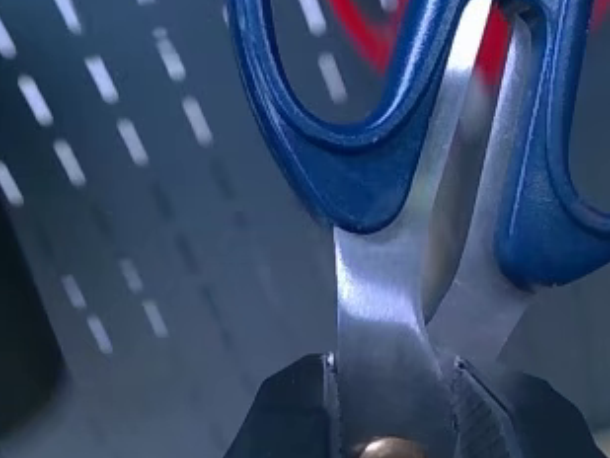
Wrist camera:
**Need to know the nearer one: the spot at pixel (466, 182) or the spot at pixel (81, 308).**
the spot at pixel (466, 182)

**Compared with the spot at pixel (158, 133), is the spot at pixel (482, 275) farther from the camera? True or false?**
false

**Could you estimate how far the spot at pixel (111, 253) is from the camera? Give it in centimeters.**
~29.2 cm

**Tell me how far it is between the spot at pixel (111, 253) and the spot at pixel (482, 275). Give it in centimeters.**
~21.5 cm

**The spot at pixel (533, 196) is how far from the camera? Give it in centimeters.**
~9.6 cm

**What's the as-the-crow-flies distance from the spot at pixel (411, 308) to the spot at pixel (533, 196)? Give it in centimeters.**
~2.0 cm

